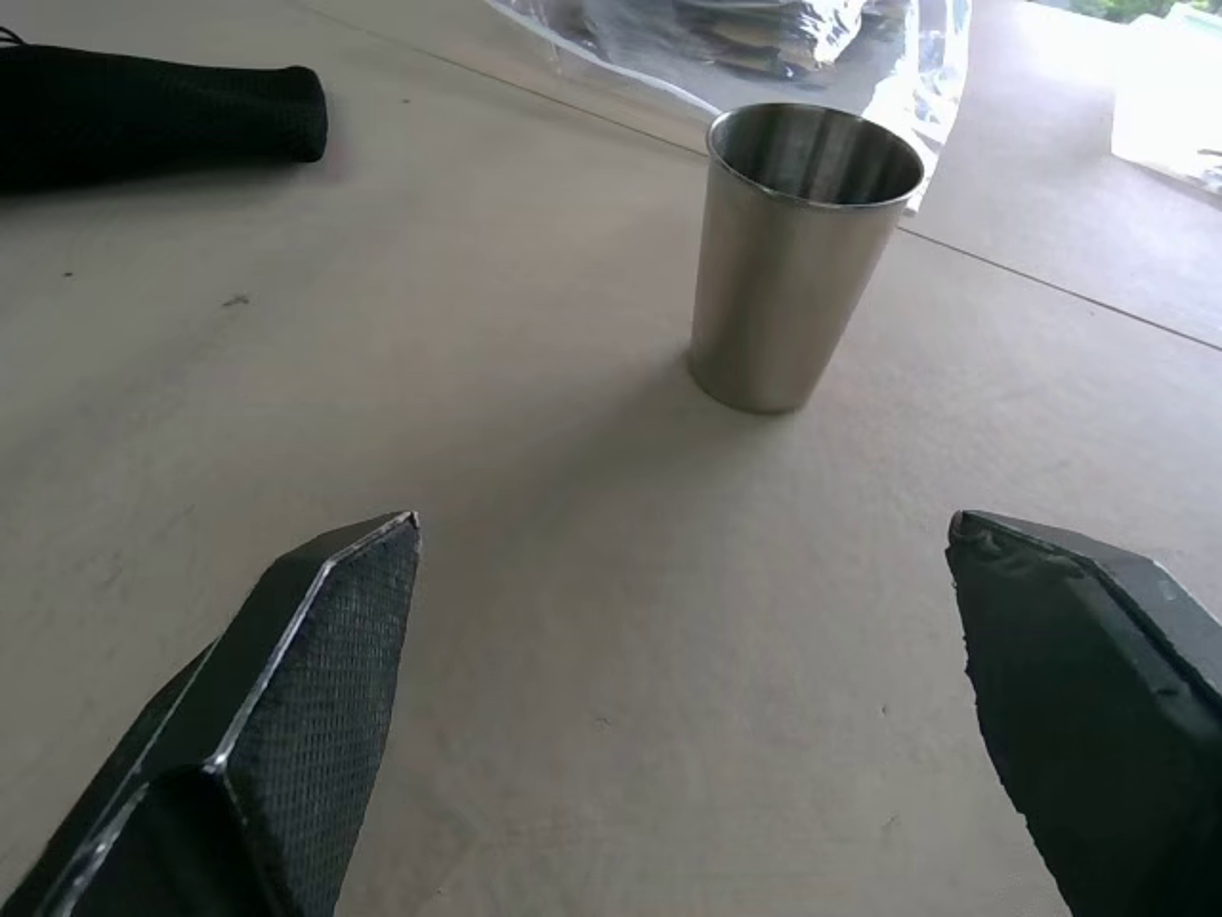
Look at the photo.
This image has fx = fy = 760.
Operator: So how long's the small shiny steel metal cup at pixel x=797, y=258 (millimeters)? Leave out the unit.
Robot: 89
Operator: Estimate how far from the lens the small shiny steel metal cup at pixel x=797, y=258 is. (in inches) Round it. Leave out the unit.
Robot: 8
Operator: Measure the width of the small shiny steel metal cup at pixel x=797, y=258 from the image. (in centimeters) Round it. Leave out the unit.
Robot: 5
